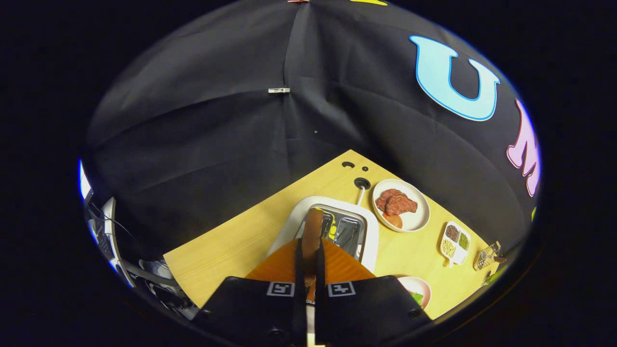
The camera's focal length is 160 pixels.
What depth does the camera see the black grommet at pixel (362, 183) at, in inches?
About 19.3 inches.
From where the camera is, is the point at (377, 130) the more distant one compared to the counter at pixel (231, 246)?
Yes.
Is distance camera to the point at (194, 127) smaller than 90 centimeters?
Yes.
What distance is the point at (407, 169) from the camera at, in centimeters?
About 52.1 centimeters.
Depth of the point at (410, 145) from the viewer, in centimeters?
About 46.2 centimeters.
